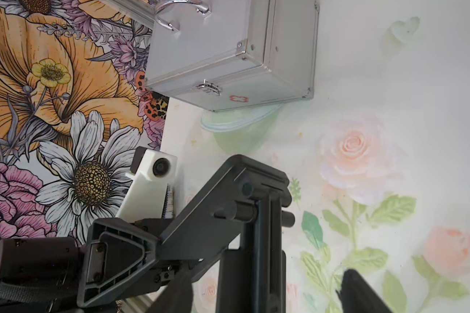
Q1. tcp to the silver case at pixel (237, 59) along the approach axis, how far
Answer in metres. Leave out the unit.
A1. 0.243

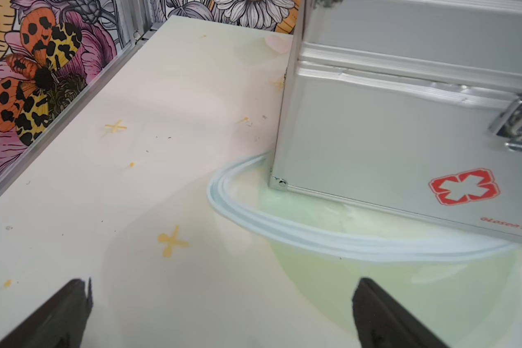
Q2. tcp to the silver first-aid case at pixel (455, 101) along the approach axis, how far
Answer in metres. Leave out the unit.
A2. 0.072

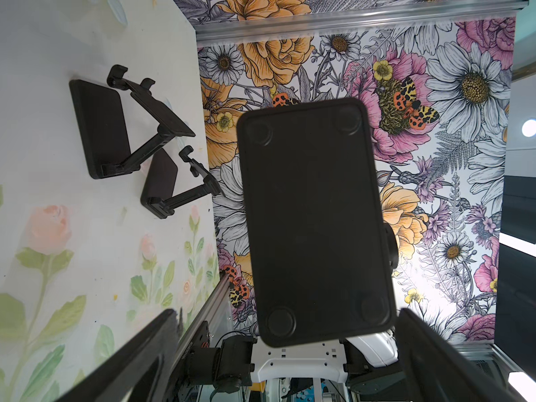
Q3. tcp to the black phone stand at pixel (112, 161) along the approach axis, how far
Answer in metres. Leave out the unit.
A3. 0.241

